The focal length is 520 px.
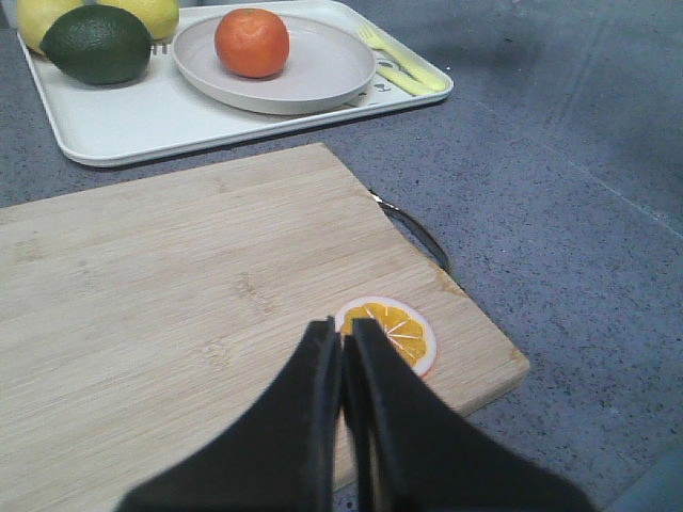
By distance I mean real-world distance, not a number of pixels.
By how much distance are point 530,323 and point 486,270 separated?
0.049 metres

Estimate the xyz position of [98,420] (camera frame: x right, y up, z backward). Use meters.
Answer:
(-0.109, -0.085, -0.237)

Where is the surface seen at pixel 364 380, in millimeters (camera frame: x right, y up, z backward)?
(4, -27, -95)

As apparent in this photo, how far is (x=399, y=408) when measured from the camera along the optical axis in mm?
81

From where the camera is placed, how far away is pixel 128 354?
26.3 centimetres

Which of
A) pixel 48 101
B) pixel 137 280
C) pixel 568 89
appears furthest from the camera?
pixel 568 89

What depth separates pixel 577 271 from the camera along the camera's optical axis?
37.5 centimetres

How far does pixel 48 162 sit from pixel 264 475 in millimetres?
398

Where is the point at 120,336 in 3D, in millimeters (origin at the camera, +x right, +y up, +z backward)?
(-114, -54, -271)

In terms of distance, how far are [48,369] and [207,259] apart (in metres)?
0.101

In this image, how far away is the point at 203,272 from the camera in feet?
1.017

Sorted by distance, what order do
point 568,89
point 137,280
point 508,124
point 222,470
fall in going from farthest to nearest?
point 568,89, point 508,124, point 137,280, point 222,470

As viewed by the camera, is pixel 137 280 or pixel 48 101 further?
pixel 48 101

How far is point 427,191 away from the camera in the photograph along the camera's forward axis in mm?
426

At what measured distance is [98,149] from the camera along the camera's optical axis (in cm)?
40.6

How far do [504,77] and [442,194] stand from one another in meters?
0.263

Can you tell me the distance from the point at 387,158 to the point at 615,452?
0.275 meters

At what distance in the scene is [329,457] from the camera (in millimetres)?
89

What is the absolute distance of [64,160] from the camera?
39.6cm

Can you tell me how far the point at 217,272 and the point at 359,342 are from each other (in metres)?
0.217

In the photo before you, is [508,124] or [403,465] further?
[508,124]

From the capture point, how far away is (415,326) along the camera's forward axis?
0.295m

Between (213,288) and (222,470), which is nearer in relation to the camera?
(222,470)
